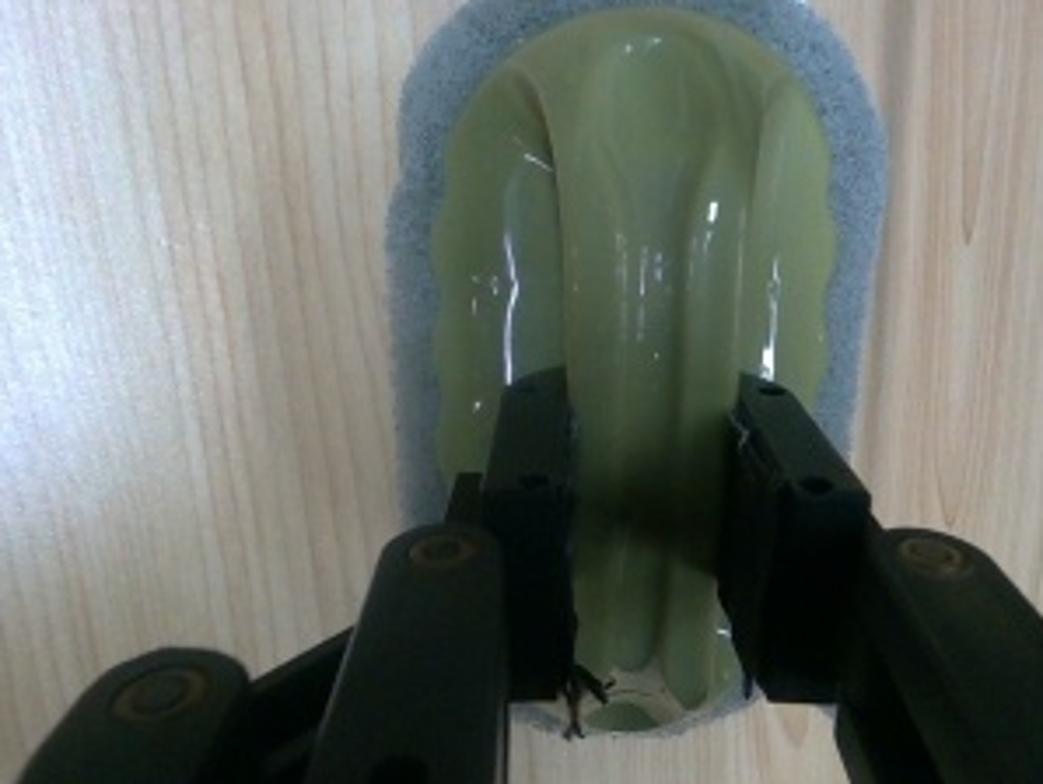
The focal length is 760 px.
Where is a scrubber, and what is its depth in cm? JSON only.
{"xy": [642, 197], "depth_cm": 8.2}
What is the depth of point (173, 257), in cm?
16.1
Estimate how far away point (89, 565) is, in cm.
16.6
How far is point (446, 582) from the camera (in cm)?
6.6
